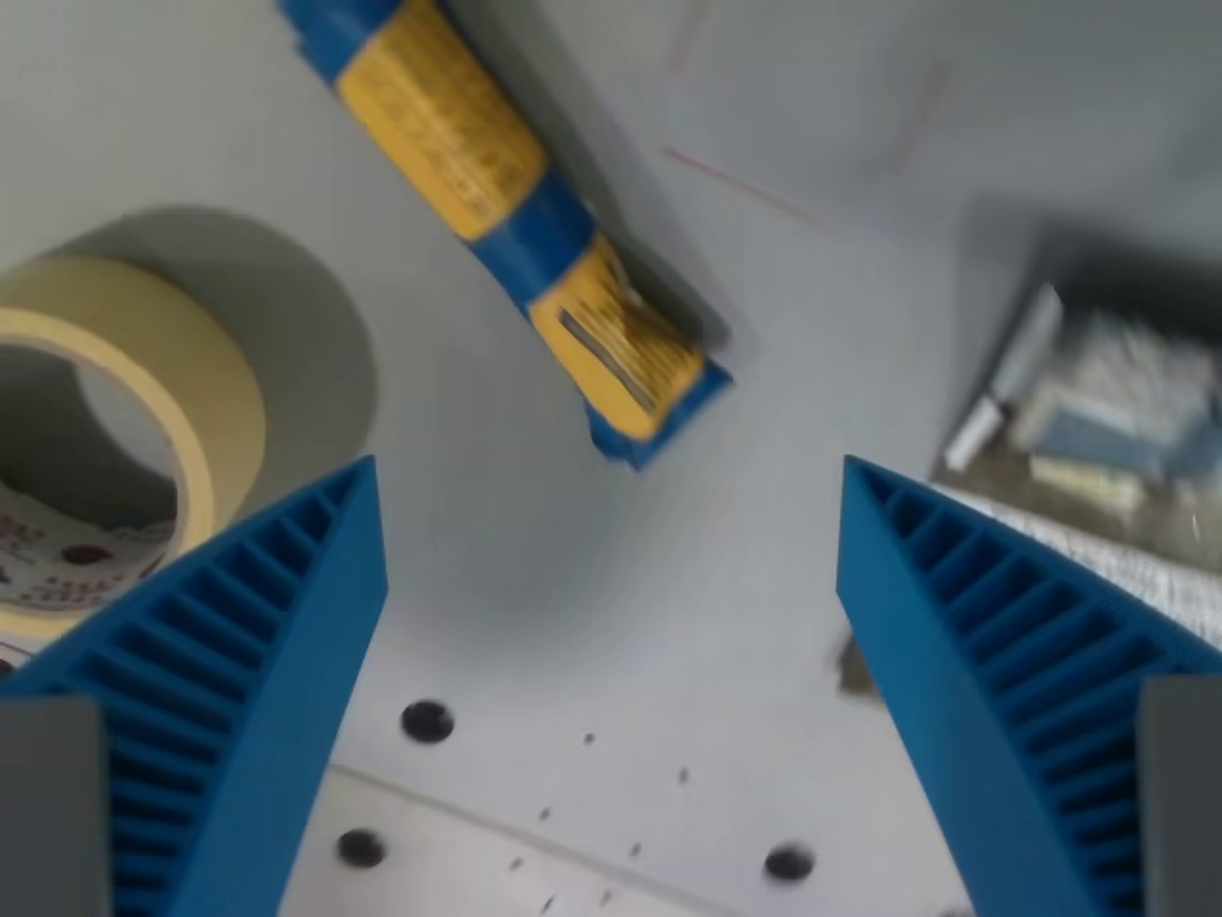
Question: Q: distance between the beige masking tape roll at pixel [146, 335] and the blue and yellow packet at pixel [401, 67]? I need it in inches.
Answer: About 3.8 in.

